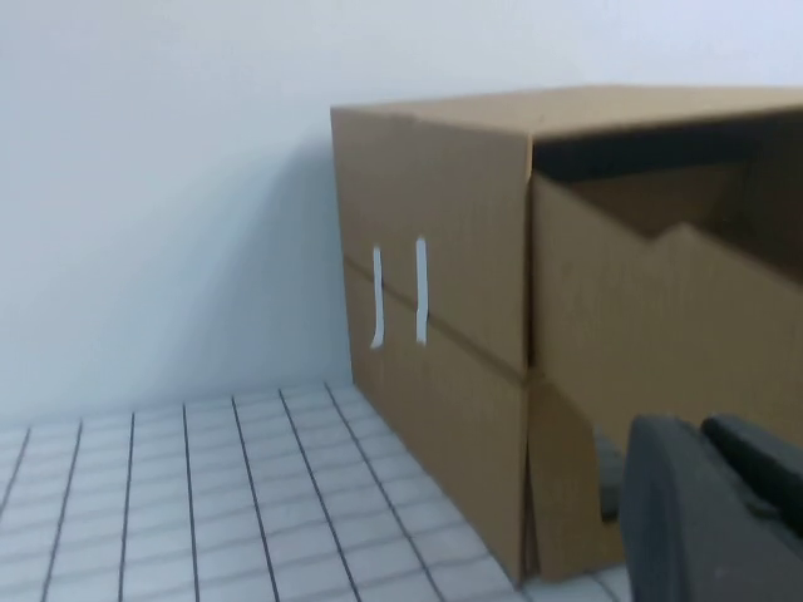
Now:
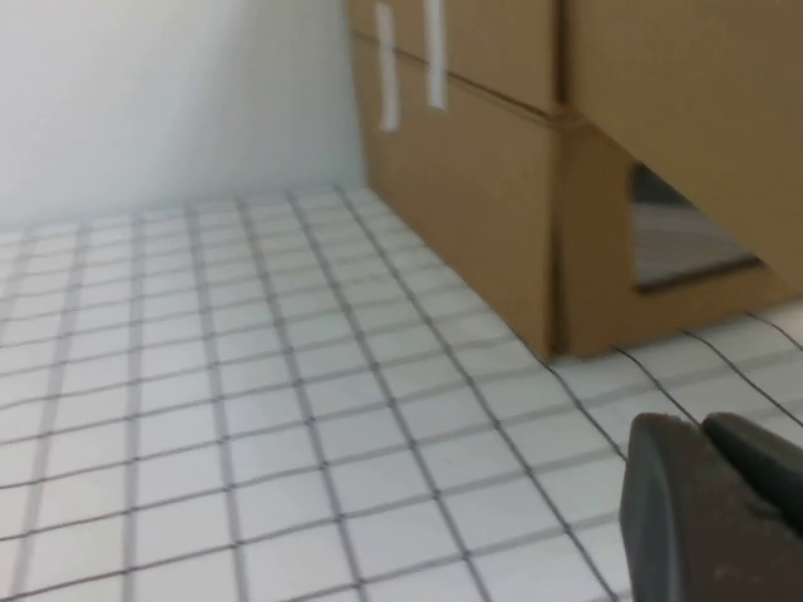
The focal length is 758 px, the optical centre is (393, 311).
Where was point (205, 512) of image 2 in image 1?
out of view
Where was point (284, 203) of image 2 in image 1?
[275, 402]
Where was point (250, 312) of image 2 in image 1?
[236, 525]
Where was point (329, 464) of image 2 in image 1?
out of view
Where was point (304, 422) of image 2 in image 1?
out of view
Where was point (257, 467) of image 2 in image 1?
out of view
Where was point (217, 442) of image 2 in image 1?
out of view
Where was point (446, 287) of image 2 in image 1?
[425, 498]
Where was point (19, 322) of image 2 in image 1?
[14, 534]
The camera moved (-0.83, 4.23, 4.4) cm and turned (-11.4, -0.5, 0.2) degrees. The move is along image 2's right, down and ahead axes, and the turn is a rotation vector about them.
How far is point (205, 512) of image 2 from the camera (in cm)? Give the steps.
Same point in image 1: out of view, so can't triangulate
Estimated depth ~ 36.7 cm
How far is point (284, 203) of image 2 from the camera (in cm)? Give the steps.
Same point in image 1: (275, 402)
Lens distortion: small
Without the rotation = (275, 402) rotated by (11.4, 0.5, -0.2) degrees = (282, 251)
Shift in y = 251 - 203 = 48 px
Pixels from centre = 251 - 311 = -60 px
Depth = (focal length * move down - pixels from centre * move ahead) / shift = (758 * 4.23 - (-60) * 4.4) / 48 = (3206.34 - (-264)) / 48 = 3470.34 / 48 = 72.3 cm
